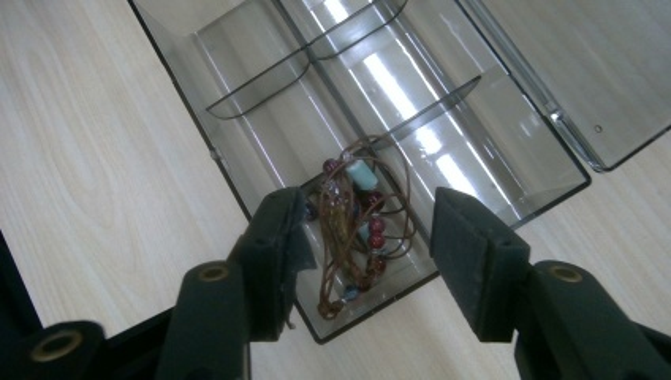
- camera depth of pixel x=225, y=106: 180 mm.
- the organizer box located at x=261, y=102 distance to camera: 193 mm.
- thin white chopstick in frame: N.
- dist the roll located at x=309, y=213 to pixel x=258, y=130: No roll visible.
